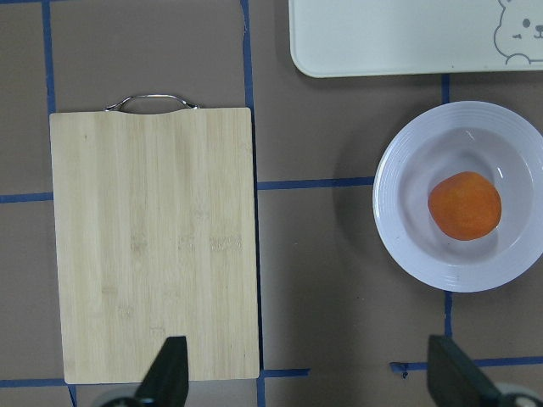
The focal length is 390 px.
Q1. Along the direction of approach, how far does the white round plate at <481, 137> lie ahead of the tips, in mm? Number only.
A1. 315

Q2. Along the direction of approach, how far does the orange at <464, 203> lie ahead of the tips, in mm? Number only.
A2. 265

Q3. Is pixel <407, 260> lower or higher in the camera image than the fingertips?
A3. higher

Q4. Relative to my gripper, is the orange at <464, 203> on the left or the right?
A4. right

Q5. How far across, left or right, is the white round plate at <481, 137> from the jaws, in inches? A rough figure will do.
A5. right 9

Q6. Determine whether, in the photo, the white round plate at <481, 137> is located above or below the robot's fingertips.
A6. above

